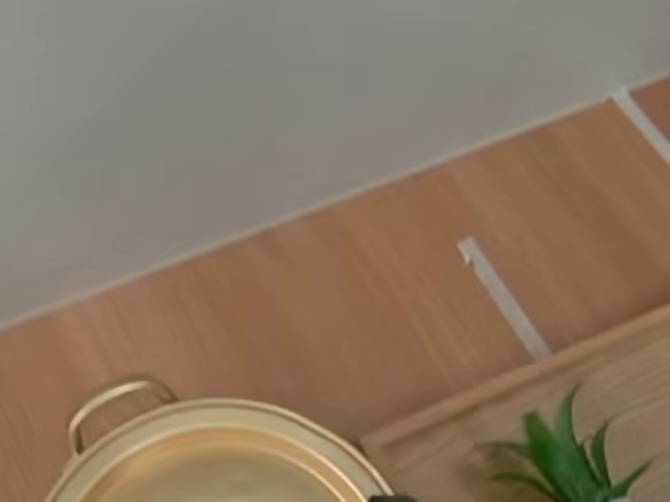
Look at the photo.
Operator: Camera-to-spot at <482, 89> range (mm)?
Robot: 484 millimetres
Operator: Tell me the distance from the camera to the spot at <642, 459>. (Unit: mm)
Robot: 445 millimetres
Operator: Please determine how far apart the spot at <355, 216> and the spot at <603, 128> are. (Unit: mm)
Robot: 189 millimetres
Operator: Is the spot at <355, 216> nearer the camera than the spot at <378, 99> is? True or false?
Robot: False
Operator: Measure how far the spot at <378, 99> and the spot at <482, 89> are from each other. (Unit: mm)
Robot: 79 millimetres
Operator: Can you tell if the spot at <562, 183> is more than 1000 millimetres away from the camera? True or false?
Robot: False
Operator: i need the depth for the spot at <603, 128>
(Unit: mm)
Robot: 575 millimetres
